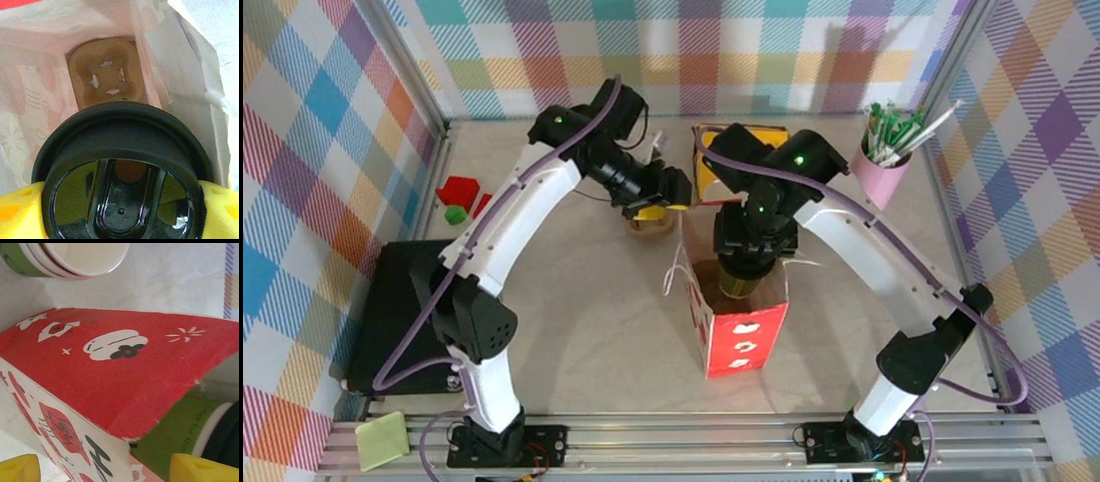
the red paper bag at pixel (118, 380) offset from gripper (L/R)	Right: 0.007 meters
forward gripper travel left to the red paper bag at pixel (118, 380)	0.040 meters
